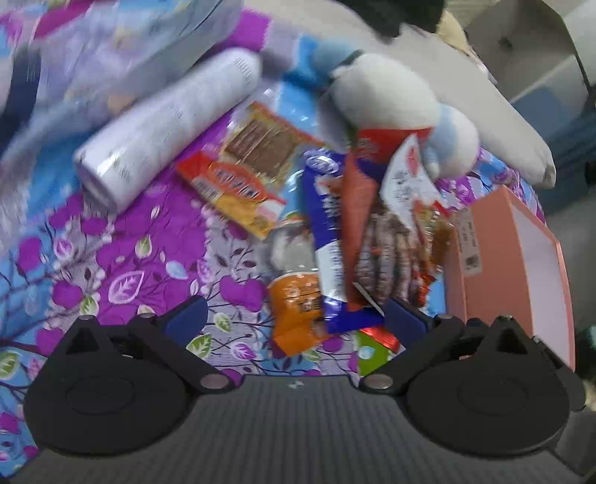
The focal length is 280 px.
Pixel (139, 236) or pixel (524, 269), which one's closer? pixel (139, 236)
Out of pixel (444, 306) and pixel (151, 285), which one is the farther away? pixel (444, 306)
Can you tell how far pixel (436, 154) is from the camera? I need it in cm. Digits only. 32
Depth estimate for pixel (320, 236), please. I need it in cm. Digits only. 23
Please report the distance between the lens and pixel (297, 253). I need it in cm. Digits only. 22
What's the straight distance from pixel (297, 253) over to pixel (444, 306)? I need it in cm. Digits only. 21
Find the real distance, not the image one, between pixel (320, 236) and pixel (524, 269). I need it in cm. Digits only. 22
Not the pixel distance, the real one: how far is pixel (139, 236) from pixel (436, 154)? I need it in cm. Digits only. 34
